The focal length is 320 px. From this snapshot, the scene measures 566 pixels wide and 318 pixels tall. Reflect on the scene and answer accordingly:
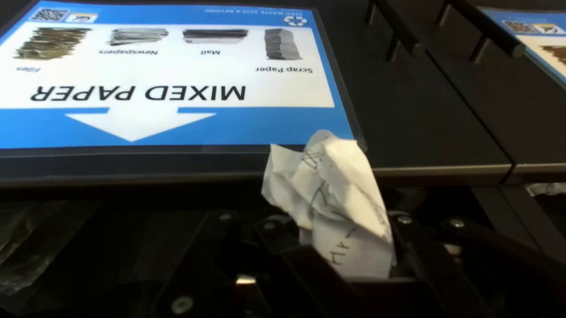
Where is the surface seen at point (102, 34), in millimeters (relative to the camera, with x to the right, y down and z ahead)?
(-164, -115, 293)

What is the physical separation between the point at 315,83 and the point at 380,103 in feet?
0.171

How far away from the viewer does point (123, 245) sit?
47.1 centimetres

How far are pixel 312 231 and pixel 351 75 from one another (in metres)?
0.174

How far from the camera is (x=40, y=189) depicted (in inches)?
7.12

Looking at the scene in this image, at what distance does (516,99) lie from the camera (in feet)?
0.840

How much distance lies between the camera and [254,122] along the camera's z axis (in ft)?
0.715

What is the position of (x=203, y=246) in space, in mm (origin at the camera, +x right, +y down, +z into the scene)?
(-27, 28, 108)

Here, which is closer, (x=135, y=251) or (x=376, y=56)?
(x=376, y=56)

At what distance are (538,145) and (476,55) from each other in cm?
11.0

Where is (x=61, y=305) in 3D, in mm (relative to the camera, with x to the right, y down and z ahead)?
(-250, 162, 364)

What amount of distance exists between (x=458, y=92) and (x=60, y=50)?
328 millimetres

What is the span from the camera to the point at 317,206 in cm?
13.3

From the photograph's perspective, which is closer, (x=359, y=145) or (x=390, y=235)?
(x=390, y=235)

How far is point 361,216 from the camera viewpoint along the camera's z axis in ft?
0.405

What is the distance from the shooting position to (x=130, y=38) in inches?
11.42

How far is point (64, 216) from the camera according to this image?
1.081 feet

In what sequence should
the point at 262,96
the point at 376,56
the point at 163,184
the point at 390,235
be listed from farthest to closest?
the point at 376,56 → the point at 262,96 → the point at 163,184 → the point at 390,235

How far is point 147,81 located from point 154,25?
9.9cm

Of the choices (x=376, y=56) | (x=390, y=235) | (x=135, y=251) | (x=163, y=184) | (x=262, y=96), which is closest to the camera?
(x=390, y=235)

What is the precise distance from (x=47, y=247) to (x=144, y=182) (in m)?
0.210

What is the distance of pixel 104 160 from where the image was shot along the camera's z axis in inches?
7.42

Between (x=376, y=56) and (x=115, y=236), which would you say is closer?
(x=376, y=56)
